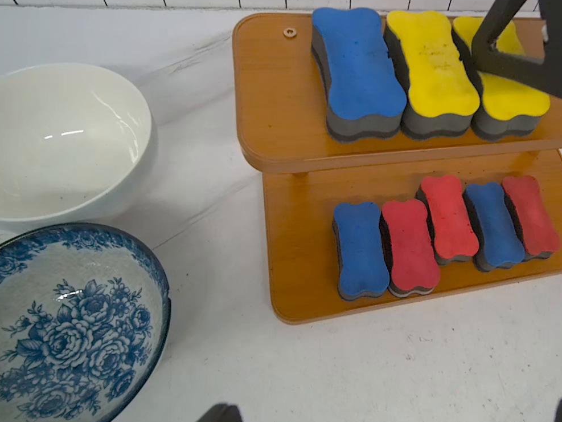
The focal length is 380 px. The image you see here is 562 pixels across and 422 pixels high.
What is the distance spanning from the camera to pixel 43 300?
0.294m

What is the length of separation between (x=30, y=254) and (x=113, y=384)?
88 millimetres

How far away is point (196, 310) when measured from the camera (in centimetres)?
30.2

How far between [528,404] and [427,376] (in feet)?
0.258

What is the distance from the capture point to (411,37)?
0.621 feet

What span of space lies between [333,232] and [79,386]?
18.3 cm

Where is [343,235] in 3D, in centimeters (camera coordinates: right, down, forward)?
(4.9, 1.7, 28.6)

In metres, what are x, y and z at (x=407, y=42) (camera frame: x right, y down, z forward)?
(0.066, -0.082, 0.188)

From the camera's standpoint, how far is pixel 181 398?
0.278m

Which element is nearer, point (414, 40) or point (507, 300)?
point (414, 40)

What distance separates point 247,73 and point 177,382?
0.633 ft

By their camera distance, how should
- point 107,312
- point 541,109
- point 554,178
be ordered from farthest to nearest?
point 554,178
point 107,312
point 541,109

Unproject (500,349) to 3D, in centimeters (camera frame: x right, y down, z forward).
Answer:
(16.9, 10.2, 26.8)

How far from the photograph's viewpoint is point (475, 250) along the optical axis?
0.275m

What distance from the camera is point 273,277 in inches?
11.81

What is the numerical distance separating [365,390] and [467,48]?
0.220 m

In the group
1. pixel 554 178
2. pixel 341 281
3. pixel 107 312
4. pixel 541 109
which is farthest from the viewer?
pixel 554 178

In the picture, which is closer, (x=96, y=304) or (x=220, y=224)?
(x=96, y=304)

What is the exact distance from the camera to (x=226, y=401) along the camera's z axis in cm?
27.5

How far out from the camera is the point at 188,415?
0.898 feet

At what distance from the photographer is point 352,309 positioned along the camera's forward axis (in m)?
0.283

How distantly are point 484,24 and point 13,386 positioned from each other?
12.62 inches

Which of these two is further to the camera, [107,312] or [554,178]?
[554,178]
